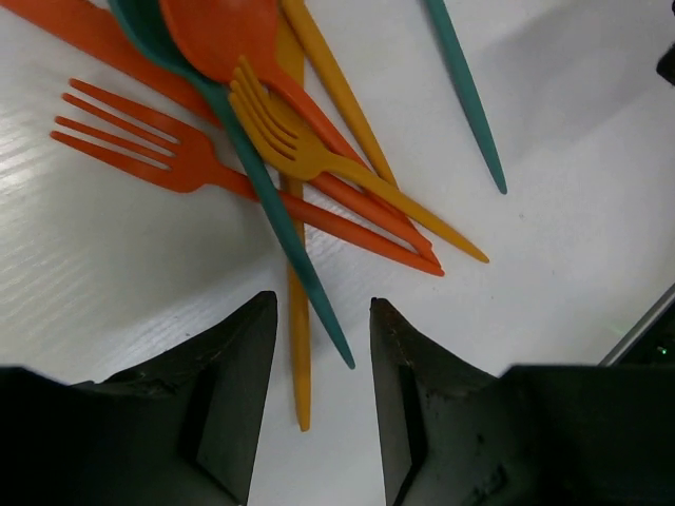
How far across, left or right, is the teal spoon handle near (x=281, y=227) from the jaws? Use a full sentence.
I need to move sideways to line up with the teal spoon handle near (x=281, y=227), and the move is 15 mm left.
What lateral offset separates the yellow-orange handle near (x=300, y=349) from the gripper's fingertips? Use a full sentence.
The side offset from the fingertips to the yellow-orange handle near (x=300, y=349) works out to 11 mm left.
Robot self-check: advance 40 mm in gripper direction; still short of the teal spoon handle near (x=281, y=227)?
no
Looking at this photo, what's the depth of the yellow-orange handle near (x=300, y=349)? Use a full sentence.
The distance from the camera to the yellow-orange handle near (x=300, y=349) is 188 mm.
